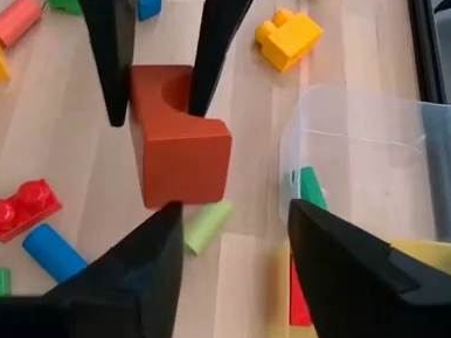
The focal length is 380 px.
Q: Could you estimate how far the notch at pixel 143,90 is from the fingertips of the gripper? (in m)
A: It's 0.068 m.
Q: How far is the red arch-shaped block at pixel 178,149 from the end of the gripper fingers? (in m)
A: The gap is 0.032 m.
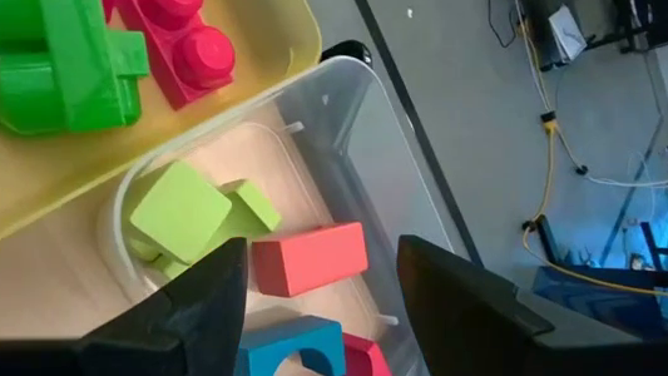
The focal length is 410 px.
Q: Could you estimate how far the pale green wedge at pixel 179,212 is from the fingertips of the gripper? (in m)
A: It's 0.061 m.
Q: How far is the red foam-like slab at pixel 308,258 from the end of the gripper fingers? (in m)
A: The gap is 0.105 m.
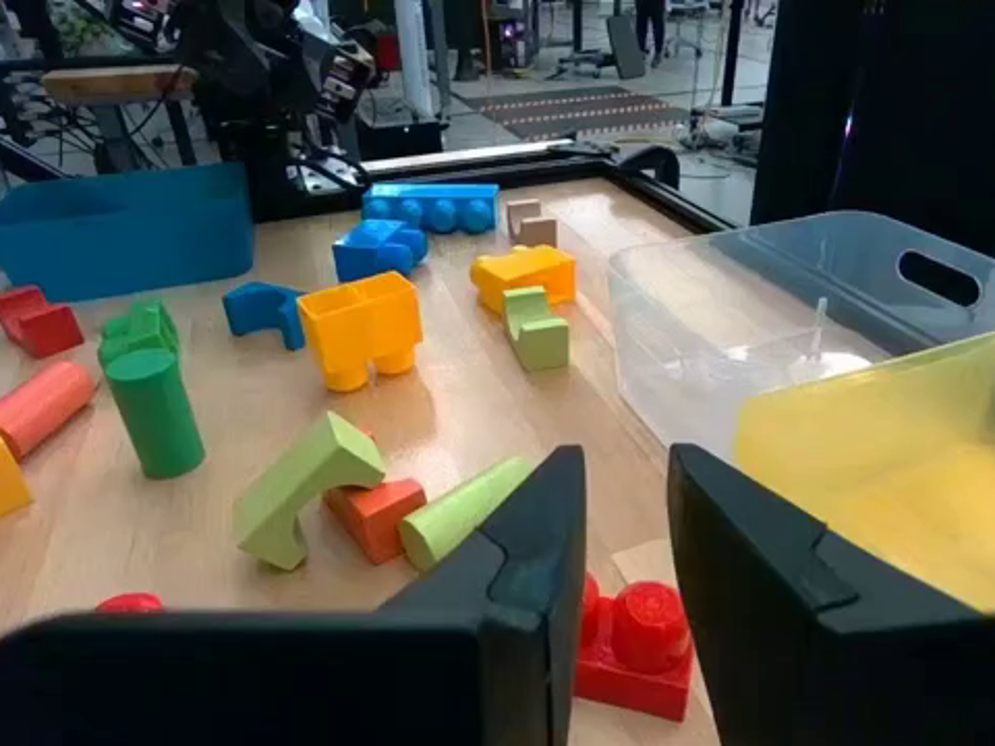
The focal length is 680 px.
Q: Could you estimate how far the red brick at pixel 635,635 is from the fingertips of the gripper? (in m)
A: It's 0.133 m.
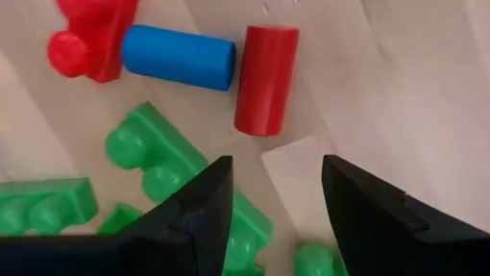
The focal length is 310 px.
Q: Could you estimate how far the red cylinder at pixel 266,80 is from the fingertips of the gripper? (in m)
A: It's 0.070 m.
